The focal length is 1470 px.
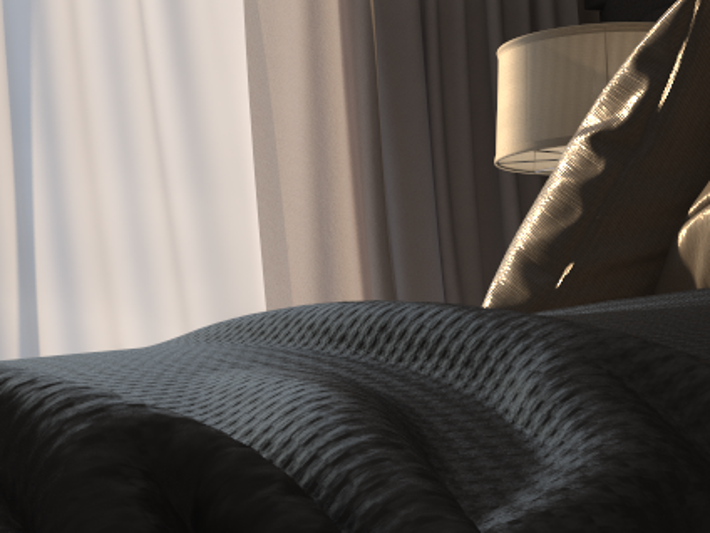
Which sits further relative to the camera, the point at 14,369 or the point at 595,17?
the point at 595,17

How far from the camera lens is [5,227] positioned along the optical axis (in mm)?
3469

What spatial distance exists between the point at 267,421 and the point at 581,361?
3.4 inches

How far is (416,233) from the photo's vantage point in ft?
12.7

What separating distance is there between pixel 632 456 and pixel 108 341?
10.9 ft

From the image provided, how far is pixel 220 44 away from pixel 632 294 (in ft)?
7.78

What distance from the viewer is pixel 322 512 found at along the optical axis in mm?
289

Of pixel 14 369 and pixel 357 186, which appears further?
pixel 357 186

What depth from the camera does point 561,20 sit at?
13.6ft

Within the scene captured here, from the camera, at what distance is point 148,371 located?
1.67 ft

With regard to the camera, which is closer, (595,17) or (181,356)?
(181,356)

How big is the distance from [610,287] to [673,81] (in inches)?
9.1

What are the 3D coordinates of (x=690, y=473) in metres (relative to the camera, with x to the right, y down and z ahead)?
(0.08, 0.05, 0.33)

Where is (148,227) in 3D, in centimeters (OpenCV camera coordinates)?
(-49, -10, 364)

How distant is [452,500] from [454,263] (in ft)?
11.8

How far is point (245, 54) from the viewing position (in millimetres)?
3813

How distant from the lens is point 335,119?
12.4ft

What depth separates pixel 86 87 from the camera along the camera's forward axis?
3.63 metres

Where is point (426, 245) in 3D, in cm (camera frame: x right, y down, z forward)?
(19, -5, 385)

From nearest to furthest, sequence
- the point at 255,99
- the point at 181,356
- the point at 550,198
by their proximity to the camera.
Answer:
the point at 181,356 < the point at 550,198 < the point at 255,99

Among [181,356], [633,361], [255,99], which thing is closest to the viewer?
[633,361]

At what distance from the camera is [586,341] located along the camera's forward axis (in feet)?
1.32

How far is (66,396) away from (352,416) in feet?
0.20
